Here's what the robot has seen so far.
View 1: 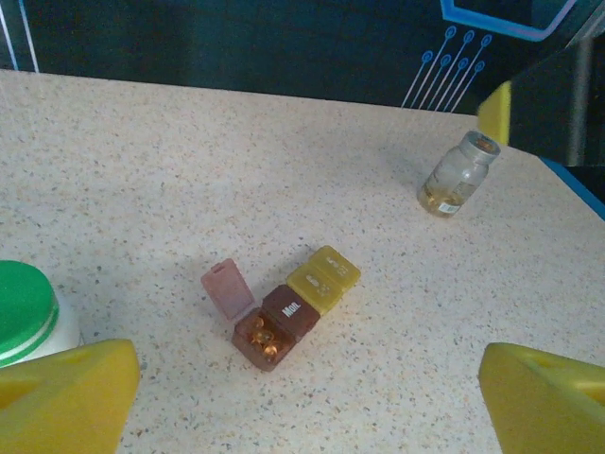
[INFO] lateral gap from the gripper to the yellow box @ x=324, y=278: 1.3 cm to the right
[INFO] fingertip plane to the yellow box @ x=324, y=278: 17.7 cm
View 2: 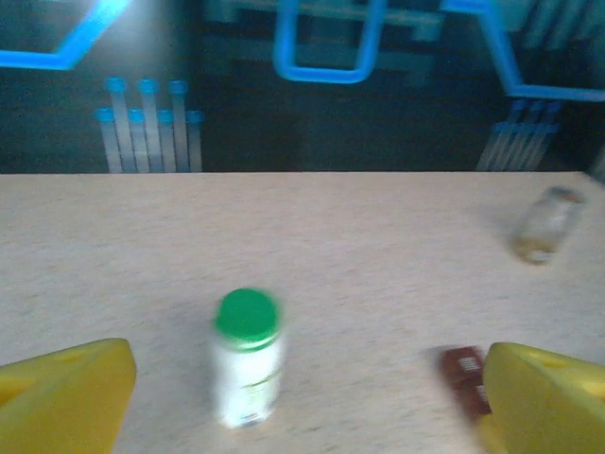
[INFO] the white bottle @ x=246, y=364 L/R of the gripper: left
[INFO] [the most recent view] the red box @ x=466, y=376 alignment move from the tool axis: 13.2 cm to the right and 17.6 cm down
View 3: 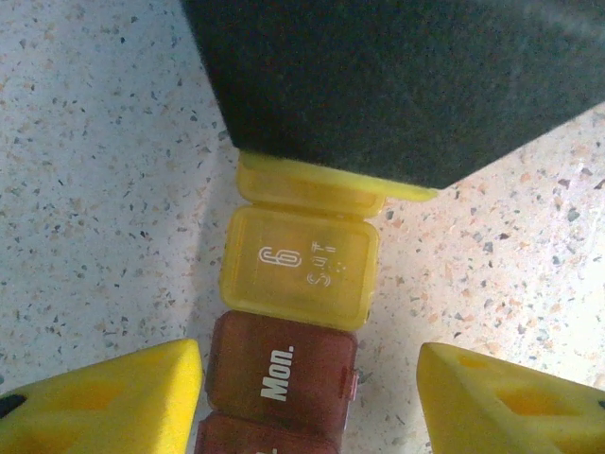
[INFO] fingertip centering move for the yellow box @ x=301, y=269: 0.2 cm to the left and 1.9 cm up
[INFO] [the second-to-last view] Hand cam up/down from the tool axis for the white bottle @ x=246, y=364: down
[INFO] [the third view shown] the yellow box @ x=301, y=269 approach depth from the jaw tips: 1.3 cm
